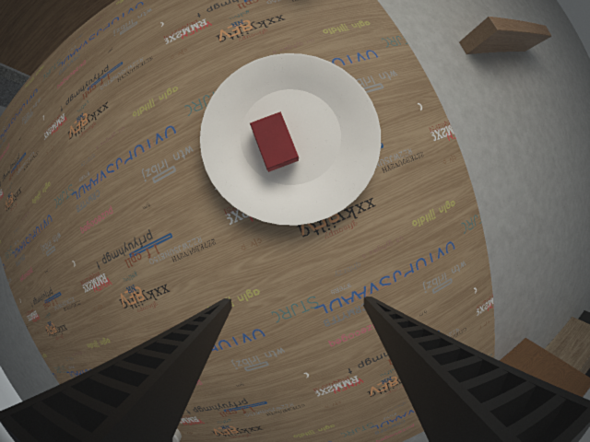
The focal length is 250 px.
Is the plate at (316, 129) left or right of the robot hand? right
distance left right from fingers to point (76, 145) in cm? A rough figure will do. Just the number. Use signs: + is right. -37
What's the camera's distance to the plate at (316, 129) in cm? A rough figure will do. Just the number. 30
